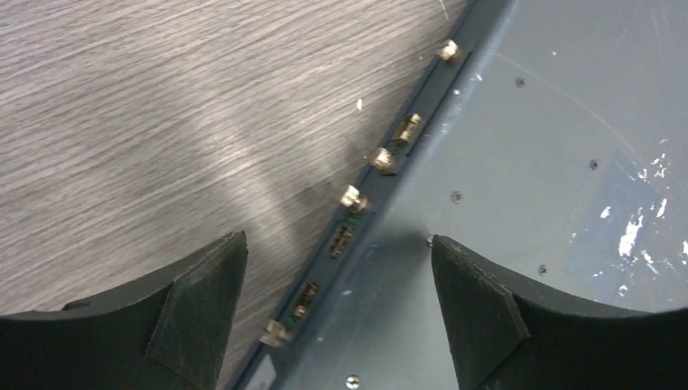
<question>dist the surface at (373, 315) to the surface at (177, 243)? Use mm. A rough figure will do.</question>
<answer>94 mm</answer>
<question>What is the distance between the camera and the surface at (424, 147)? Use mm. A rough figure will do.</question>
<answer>154 mm</answer>
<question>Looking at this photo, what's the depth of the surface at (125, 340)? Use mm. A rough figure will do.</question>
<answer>66 mm</answer>
